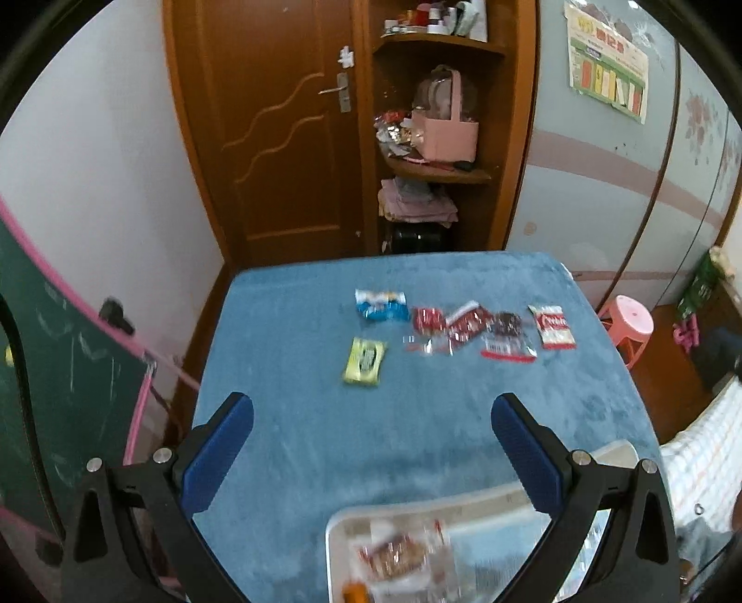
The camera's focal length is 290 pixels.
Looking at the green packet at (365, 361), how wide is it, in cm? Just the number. 4.1
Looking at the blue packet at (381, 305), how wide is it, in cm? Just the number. 4.3
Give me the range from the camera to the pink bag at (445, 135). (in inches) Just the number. 27.8
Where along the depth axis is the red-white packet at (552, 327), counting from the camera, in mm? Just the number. 377
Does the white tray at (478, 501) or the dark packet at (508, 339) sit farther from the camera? dark packet
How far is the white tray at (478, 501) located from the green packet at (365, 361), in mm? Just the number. 217
